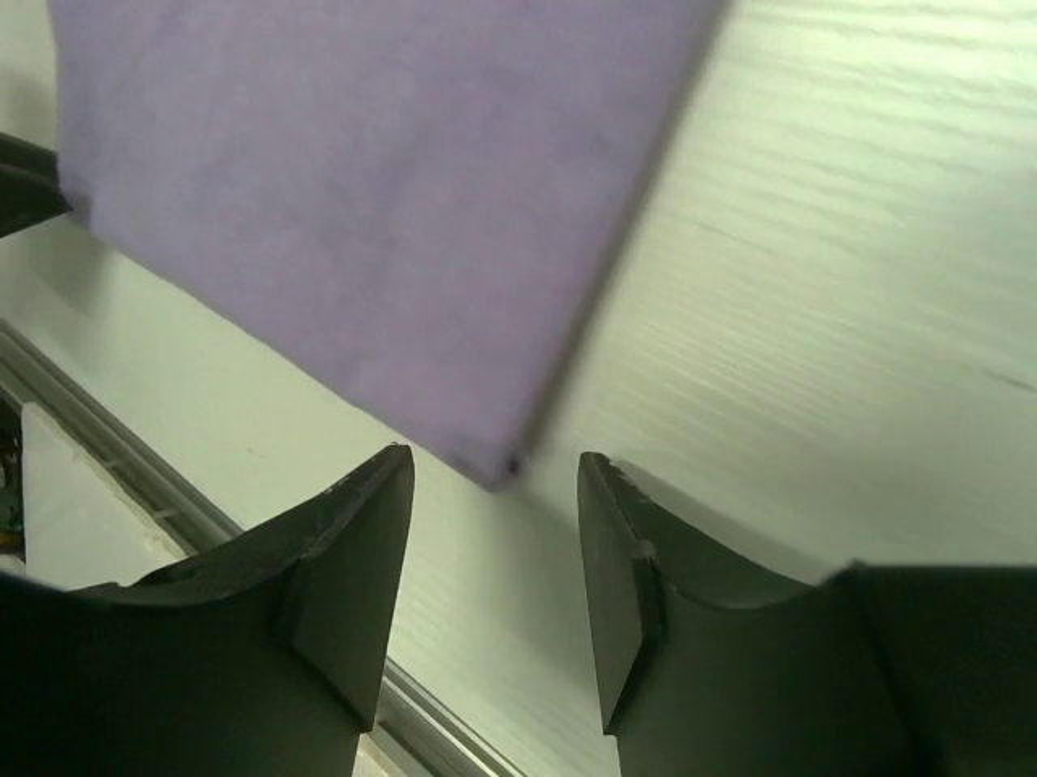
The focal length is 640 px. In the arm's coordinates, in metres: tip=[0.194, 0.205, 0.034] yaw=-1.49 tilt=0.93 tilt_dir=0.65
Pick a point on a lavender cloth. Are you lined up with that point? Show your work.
Lavender cloth: pixel (373, 195)
Spot straight below the gripper: (546, 450)
Offset right in the picture ~ -0.061 m
Offset up in the picture ~ 0.070 m
Picture right, in the arm's axes = (cos(yaw), sin(yaw)) = (cos(-1.49), sin(-1.49)) = (0.081, -0.997)
Picture up, in the arm's axes = (-sin(yaw), cos(yaw)) = (0.997, 0.081)
Move = offset right * picture right + offset up * picture up = -0.061 * (0.081, -0.997) + 0.070 * (0.997, 0.081) = (0.065, 0.066) m
Goal = tip + move = (0.194, 0.205) + (0.065, 0.066) = (0.259, 0.271) m
Distance to move = sqrt(0.065**2 + 0.066**2) = 0.093 m
Lined up (within 0.02 m)? 0.093 >= 0.02, so no
